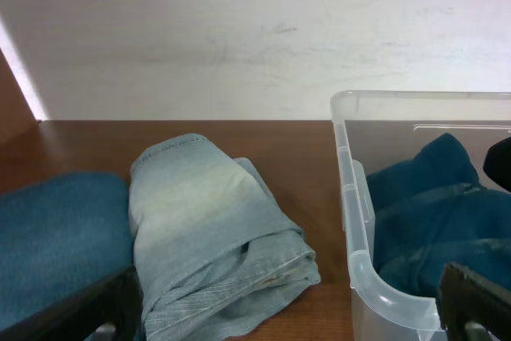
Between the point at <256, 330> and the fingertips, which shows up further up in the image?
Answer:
the fingertips
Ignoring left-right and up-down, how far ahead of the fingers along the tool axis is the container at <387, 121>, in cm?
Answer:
about 27.4 cm
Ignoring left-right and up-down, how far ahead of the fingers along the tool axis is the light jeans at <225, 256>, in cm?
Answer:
about 13.1 cm
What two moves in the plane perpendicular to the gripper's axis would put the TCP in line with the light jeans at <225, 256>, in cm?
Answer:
left 5.6 cm and down 10.7 cm
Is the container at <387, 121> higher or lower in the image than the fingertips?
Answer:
higher
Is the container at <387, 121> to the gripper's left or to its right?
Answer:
right
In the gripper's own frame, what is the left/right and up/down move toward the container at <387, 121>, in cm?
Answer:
right 11.0 cm and down 3.3 cm
